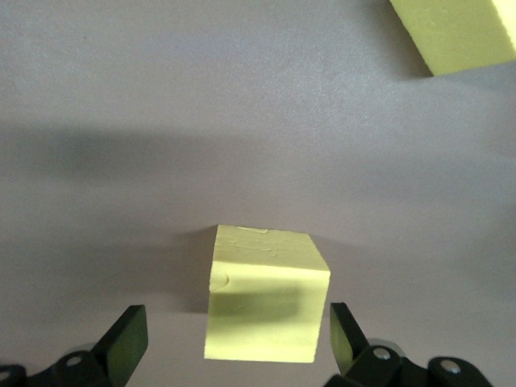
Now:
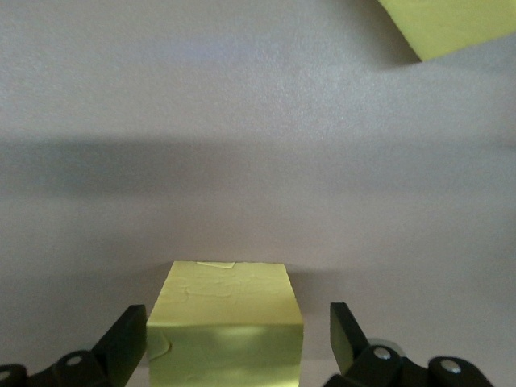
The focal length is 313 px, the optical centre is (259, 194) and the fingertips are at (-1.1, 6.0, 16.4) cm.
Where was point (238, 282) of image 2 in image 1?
[274, 242]
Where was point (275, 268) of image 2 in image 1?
[301, 236]
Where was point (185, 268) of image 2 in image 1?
[228, 229]
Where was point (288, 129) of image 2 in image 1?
[321, 123]
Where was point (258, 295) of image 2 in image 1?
[291, 252]
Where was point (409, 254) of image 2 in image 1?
[410, 234]
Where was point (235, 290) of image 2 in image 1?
[273, 247]
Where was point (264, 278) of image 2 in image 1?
[294, 241]
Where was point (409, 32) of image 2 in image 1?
[426, 52]
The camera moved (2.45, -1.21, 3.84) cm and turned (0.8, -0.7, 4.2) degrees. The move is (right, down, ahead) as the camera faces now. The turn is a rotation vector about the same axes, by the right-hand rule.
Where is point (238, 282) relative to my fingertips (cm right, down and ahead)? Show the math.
Match in image 1: (274, 242)
Lens distortion: small
Corrected for the turn = (274, 242) rotated by (-0.8, 0.7, -4.2) degrees = (282, 245)
Shift in x = 282 - 238 = 44 px
Pixels from centre = 282 - 259 = 23 px
Depth = (focal length × move right - pixels from centre × move ahead) / shift = (313 × 2.45 - 23 × 3.84) / 44 = (766.85 - 88.32) / 44 = 678.53 / 44 = 15.4 cm
Right of the camera = (x - centre x) × depth / focal length = (238 - 259) × 15.4 / 313 = -1.0 cm
Down from the camera = (y - centre y) × depth / focal length = (282 - 194) × 15.4 / 313 = 4.3 cm
Offset = (right, down, depth) - fingertips = (-1.0, 4.3, 15.4) - (-1.1, 6.0, 16.4) = (0.1, -1.7, -1.0) cm
Would the fingertips close on that exact spot? maybe
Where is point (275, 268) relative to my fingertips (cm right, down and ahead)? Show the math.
Match in image 1: (301, 236)
Lens distortion: small
Corrected for the turn = (301, 236) rotated by (-0.8, 0.7, -4.2) degrees = (308, 237)
Shift in x = 308 - 275 = 33 px
Pixels from centre = 308 - 259 = 49 px
Depth = (focal length × move right - pixels from centre × move ahead) / shift = (313 × 2.45 - 49 × 3.84) / 33 = (766.85 - 188.16) / 33 = 578.69 / 33 = 17.5 cm
Right of the camera = (x - centre x) × depth / focal length = (275 - 259) × 17.5 / 313 = 0.9 cm
Down from the camera = (y - centre y) × depth / focal length = (268 - 194) × 17.5 / 313 = 4.1 cm
Offset = (right, down, depth) - fingertips = (0.9, 4.1, 17.5) - (-1.1, 6.0, 16.4) = (2.0, -1.9, 1.1) cm
Would the fingertips close on that exact spot? maybe
